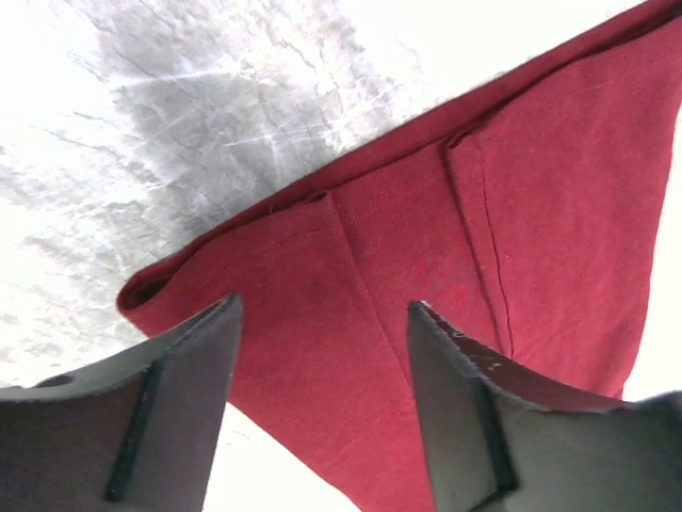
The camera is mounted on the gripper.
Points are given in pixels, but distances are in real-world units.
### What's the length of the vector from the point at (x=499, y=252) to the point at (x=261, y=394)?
roughly 14.7 cm

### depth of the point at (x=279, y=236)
roughly 17.0 cm

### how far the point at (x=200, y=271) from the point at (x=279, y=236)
roughly 3.4 cm

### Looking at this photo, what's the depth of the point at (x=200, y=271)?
roughly 16.6 cm

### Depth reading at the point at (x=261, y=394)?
roughly 22.3 cm

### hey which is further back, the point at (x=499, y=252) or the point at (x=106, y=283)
the point at (x=499, y=252)

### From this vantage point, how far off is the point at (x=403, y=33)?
roughly 14.3 cm

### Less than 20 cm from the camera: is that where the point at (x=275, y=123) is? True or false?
true

